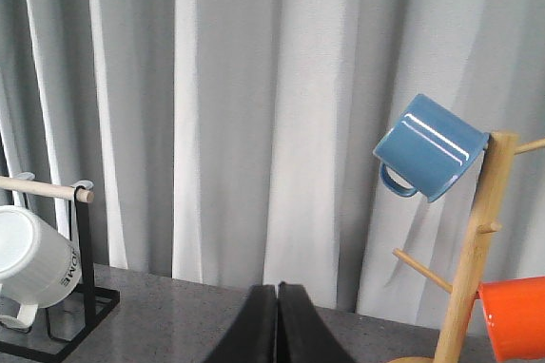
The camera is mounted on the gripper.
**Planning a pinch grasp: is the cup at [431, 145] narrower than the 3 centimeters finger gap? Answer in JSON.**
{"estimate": false}

